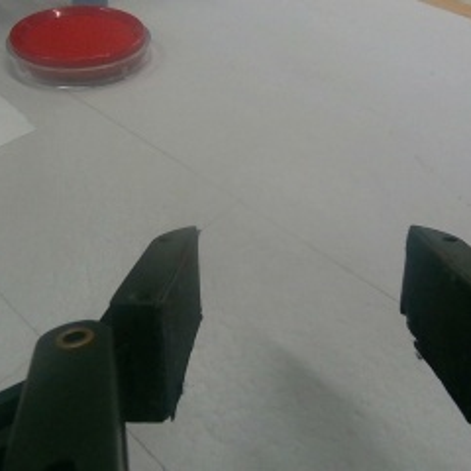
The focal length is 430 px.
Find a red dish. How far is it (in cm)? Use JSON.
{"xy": [79, 40], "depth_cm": 24.3}
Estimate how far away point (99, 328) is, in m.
0.069
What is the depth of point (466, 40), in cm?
32.0
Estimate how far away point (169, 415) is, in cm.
7.7
